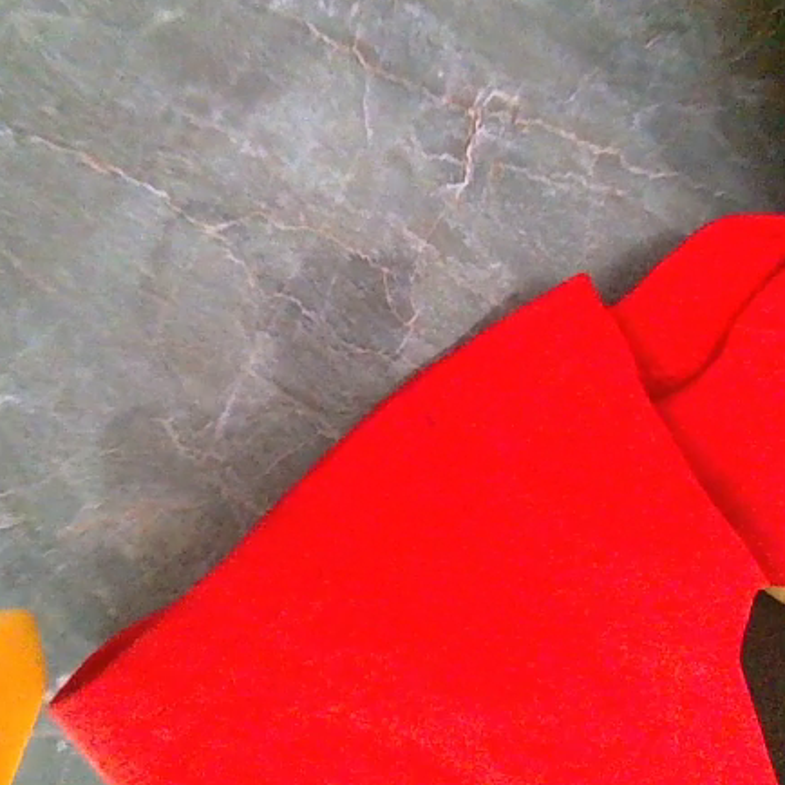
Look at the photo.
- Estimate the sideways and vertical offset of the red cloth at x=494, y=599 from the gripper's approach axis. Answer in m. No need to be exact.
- 0.02 meters to the right, 0.03 meters down
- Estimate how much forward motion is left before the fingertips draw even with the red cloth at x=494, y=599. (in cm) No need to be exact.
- about 4 centimeters
